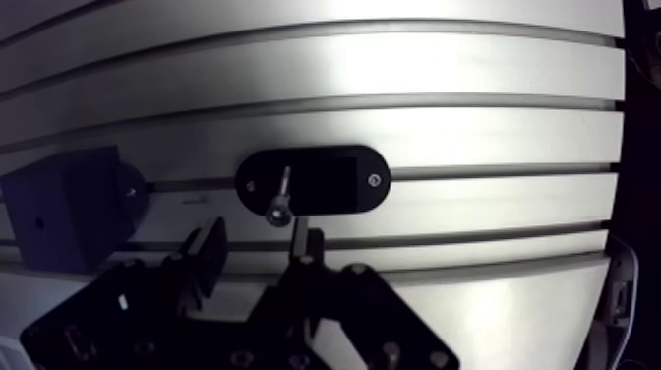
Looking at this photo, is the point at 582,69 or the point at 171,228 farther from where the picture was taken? point at 171,228
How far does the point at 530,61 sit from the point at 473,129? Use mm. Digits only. 66
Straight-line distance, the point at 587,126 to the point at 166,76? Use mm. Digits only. 311
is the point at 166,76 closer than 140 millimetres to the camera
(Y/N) N
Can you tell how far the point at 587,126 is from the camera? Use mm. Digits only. 231
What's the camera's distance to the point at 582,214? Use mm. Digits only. 252
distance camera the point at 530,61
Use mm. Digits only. 220
